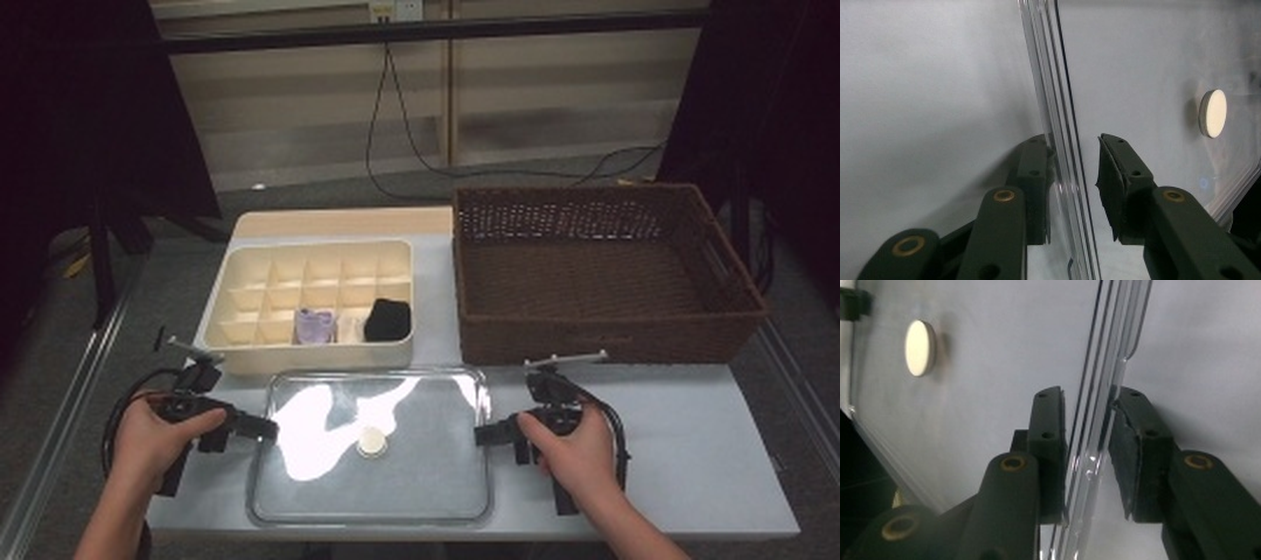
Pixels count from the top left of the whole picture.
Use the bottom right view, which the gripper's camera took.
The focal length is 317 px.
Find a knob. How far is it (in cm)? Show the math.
Pixel: (920, 347)
Edge pixels: (920, 321), (920, 376)
Size in pixels = 376 - 321 = 55 px
True size ≈ 3.6 cm
Distance from the camera = focal length · true size / size in pixels = 317 · 3.6 / 55 = 20.7 cm
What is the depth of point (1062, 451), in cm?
7.4
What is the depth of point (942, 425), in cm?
20.2
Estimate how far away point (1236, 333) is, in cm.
9.2
